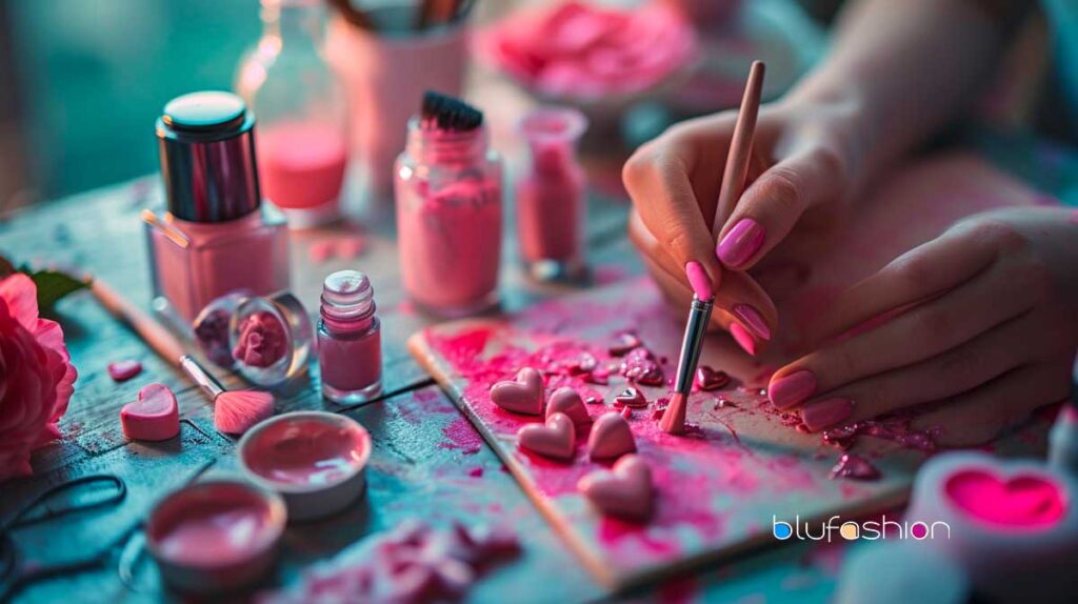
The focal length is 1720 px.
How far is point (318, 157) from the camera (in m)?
0.682
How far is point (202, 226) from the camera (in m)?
0.593
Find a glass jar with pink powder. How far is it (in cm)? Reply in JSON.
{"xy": [448, 217], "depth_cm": 60.7}
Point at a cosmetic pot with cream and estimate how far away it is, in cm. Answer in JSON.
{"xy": [216, 536], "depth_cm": 48.9}
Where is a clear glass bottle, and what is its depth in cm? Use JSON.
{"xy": [212, 210], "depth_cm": 59.0}
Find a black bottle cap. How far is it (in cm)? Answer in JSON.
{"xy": [208, 157], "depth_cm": 57.7}
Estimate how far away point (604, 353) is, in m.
0.588
